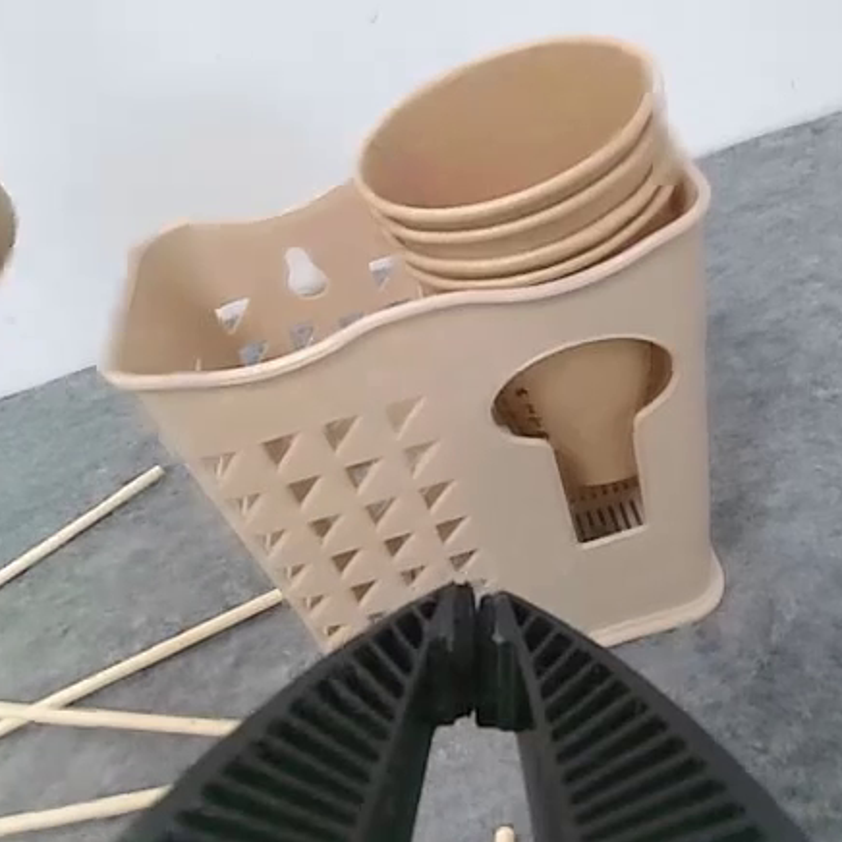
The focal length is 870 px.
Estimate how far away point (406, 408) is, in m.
0.22
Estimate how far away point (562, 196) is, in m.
0.19
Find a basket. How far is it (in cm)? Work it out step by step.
Location: (414, 485)
Opposite edges: (155, 422), (705, 402)
Apparent size = sqrt((705 - 155)**2 + (422 - 402)**2) = 550 px
True size ~ 14.2 cm
Distance from the camera = focal length * true size / apparent size = 870 * 14.2 / 550 = 22.5 cm
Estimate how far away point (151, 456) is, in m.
0.43
